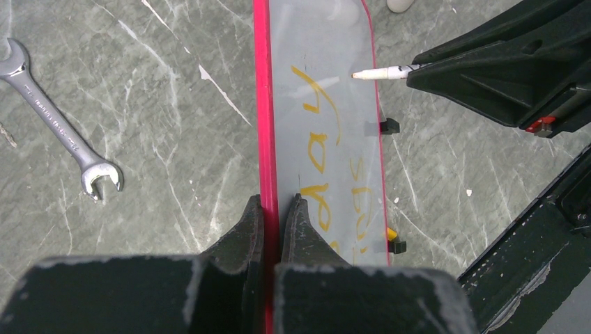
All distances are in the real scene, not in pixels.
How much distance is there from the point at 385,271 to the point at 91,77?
0.43 metres

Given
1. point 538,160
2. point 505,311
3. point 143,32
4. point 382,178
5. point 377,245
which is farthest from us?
point 538,160

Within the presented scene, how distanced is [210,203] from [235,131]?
9.4 cm

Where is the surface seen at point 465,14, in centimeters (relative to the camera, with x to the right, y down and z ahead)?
(25.0, -22.5, 43.5)

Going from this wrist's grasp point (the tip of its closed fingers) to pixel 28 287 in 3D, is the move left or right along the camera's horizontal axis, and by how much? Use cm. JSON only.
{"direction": "left", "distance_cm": 2.2}

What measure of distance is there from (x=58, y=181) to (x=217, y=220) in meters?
0.19

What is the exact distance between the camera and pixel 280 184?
0.13 meters

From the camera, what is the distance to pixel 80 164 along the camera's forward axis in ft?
1.14

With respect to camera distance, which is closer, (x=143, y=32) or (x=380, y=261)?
(x=380, y=261)

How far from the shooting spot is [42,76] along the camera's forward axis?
35.4cm

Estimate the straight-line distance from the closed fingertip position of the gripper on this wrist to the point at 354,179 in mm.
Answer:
107

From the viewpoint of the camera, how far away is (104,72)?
1.191 feet

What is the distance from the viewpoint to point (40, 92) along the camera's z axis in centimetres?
35.0

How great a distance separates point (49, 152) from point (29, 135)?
0.03 m

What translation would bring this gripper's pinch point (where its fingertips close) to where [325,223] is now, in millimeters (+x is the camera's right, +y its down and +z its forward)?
(24, 15, 31)

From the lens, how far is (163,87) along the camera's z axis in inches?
14.56

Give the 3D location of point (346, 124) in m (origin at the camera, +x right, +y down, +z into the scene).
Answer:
(0.040, -0.034, 0.232)

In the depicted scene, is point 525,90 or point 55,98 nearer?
point 525,90

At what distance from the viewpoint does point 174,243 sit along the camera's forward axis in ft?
1.17

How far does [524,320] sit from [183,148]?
50.1 cm

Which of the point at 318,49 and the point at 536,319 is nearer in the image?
the point at 318,49

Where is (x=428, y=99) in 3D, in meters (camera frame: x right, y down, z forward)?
(0.185, -0.097, 0.415)

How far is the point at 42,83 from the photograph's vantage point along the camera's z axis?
0.35 m

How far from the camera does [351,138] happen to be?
24.3 cm

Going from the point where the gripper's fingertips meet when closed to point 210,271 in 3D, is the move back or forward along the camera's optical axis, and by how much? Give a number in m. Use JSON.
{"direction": "back", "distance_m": 0.112}

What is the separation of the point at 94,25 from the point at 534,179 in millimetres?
623

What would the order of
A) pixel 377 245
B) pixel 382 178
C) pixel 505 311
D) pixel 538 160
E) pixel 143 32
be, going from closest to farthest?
pixel 377 245
pixel 382 178
pixel 143 32
pixel 505 311
pixel 538 160
